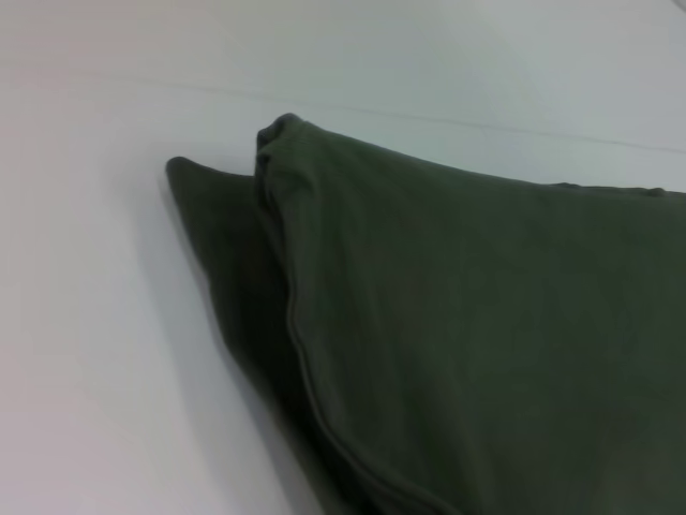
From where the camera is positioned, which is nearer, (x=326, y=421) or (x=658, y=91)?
(x=326, y=421)

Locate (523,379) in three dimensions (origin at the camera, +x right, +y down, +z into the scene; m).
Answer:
(0.081, 0.051, 0.285)

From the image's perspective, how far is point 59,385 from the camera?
0.699ft

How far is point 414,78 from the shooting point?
18.35 inches

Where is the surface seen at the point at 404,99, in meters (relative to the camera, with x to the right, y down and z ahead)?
(0.046, -0.109, 0.440)

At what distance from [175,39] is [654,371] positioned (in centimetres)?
31.4

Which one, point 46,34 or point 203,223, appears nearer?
point 203,223

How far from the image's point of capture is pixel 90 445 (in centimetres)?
20.4

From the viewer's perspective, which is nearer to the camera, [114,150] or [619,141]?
[114,150]

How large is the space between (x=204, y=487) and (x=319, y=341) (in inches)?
2.68

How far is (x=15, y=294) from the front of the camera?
22.9 cm

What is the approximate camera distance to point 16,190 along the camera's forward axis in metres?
0.260

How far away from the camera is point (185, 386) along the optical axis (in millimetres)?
230

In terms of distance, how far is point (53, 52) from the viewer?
329mm

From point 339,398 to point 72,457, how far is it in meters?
0.089

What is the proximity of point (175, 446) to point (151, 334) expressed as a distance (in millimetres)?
45

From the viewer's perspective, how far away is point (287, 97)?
1.263ft

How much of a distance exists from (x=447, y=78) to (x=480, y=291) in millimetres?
234

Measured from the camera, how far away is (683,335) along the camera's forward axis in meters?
0.352

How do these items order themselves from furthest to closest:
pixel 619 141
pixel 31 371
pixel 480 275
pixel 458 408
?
pixel 619 141 > pixel 480 275 > pixel 458 408 > pixel 31 371

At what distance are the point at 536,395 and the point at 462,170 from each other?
0.168m

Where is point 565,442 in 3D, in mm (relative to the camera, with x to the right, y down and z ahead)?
(94, 74, 270)

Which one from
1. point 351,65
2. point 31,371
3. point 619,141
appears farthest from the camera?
point 619,141
